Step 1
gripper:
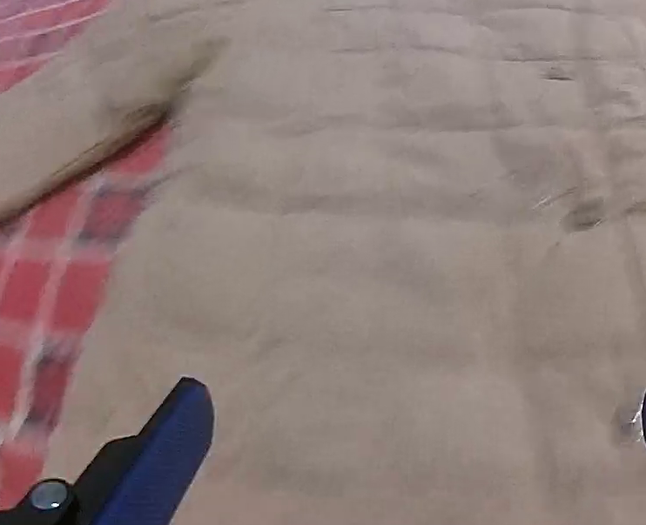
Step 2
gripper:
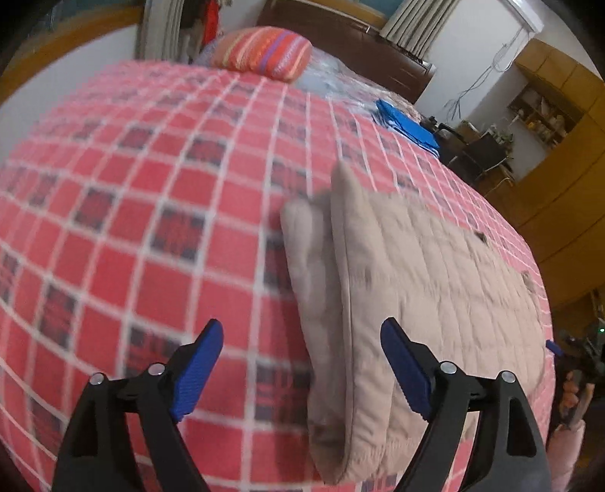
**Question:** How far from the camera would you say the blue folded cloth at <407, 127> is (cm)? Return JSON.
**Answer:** {"value_cm": 121.5}

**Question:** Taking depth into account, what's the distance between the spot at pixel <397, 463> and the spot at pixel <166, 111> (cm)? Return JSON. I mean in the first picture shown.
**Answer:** {"value_cm": 22.9}

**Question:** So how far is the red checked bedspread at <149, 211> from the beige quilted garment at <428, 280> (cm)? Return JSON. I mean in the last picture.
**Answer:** {"value_cm": 25.6}

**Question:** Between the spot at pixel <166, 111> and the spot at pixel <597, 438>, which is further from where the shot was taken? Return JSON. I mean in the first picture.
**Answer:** {"value": "spot at pixel <166, 111>"}

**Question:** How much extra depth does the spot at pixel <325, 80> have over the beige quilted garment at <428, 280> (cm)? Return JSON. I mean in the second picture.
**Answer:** {"value_cm": 111.0}

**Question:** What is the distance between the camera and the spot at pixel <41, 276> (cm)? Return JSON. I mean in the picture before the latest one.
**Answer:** {"value_cm": 26.1}

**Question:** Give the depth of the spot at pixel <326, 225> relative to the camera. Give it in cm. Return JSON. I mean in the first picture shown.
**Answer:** {"value_cm": 21.7}

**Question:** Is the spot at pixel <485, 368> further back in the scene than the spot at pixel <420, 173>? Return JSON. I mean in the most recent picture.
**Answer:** {"value": false}

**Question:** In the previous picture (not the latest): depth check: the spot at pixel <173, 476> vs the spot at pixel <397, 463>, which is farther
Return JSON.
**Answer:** {"value": "spot at pixel <397, 463>"}

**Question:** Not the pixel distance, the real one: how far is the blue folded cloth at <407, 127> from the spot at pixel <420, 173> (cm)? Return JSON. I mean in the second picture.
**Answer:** {"value_cm": 113.0}

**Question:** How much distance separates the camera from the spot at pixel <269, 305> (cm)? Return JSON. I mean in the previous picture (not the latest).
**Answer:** {"value_cm": 20.3}

